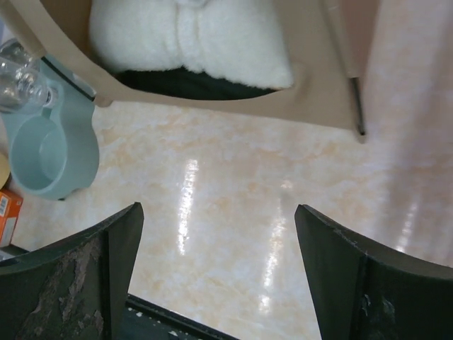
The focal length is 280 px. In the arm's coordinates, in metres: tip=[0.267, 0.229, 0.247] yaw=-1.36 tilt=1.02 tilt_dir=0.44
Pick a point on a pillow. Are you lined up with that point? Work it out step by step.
Pillow: pixel (191, 35)
Going straight down, the gripper lands at: (283, 205)
Gap right in the image ≈ -0.084 m
Gap up in the image ≈ 0.191 m
Image right, in the arm's axes = (cos(yaw), sin(yaw)) = (cos(-1.36), sin(-1.36)) = (0.209, -0.978)
Image up, in the arm's axes = (-sin(yaw), cos(yaw)) = (0.978, 0.209)
Move = gap right × image right + gap up × image up = -0.084 × (0.209, -0.978) + 0.191 × (0.978, 0.209) = (0.169, 0.122) m
Target = tip + move = (0.267, 0.229) + (0.169, 0.122) = (0.436, 0.351) m
Distance to move = √(0.169² + 0.122²) = 0.208 m
Lined up (within 0.02 m)? 0.208 ≥ 0.02, so no
